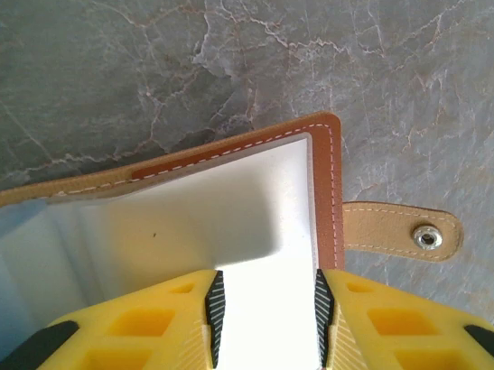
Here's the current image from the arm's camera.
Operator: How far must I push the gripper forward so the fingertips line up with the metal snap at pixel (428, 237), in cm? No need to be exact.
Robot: 4 cm more.
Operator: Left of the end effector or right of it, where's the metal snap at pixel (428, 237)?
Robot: right
